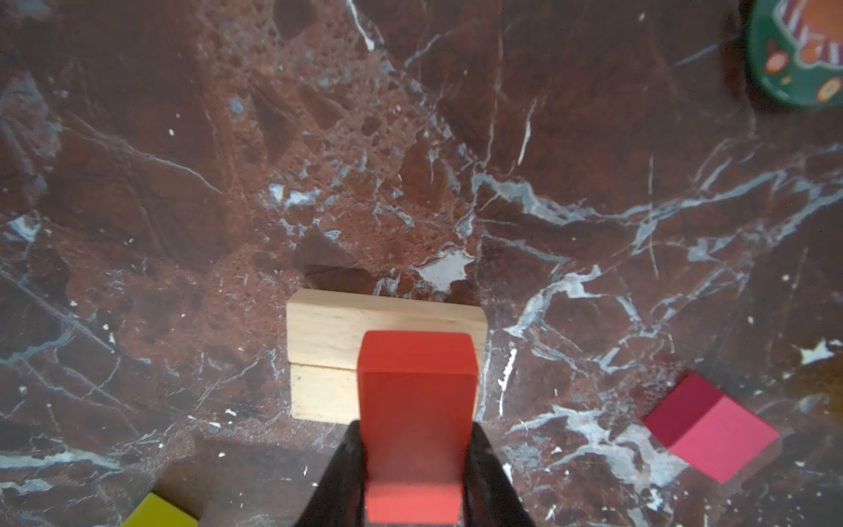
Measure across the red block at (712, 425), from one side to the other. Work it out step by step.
Actual size ≈ 3.0 cm
Edges: (687, 462), (731, 399)
Size in pixels = √((731 - 687)² + (462 - 399)²) = 77 px
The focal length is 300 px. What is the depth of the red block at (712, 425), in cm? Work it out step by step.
Depth = focal length · actual size / size in pixels = 300 · 3.0 / 77 = 11.7 cm
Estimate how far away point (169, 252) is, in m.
0.123
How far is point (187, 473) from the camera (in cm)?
15.4
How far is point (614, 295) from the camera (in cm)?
12.0
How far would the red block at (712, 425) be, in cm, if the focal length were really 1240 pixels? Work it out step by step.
Depth = focal length · actual size / size in pixels = 1240 · 3.0 / 77 = 48.3 cm
